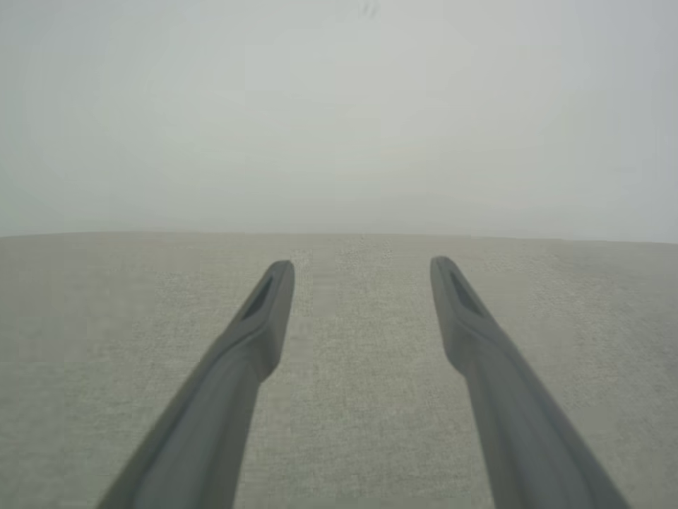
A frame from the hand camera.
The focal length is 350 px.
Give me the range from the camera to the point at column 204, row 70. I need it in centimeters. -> ~47.2 cm
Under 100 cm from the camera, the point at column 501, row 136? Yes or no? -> Yes
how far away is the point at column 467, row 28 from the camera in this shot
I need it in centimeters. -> ~45.2 cm
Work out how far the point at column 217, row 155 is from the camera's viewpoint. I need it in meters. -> ~0.536 m
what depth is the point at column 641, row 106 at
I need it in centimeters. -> ~52.0 cm
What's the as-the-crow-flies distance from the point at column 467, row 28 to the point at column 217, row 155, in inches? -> ~15.9 in
